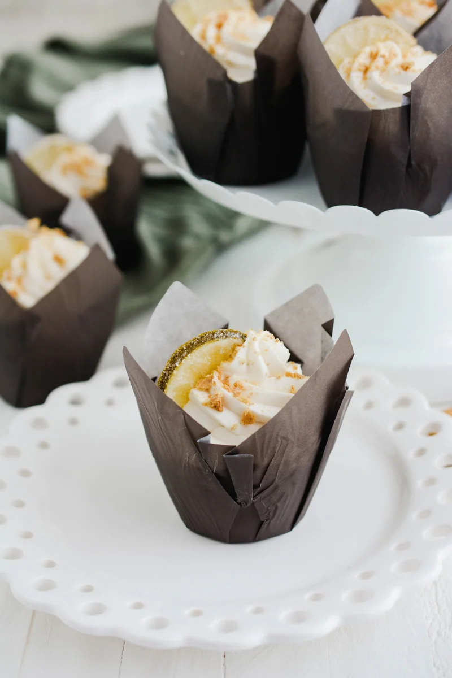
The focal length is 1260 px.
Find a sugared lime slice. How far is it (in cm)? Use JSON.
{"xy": [364, 37], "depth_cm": 58.5}
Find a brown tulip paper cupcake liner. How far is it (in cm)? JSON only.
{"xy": [268, 453], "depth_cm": 47.6}
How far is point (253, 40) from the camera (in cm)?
61.3
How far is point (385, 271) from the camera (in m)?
0.647
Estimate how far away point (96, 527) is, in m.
0.514
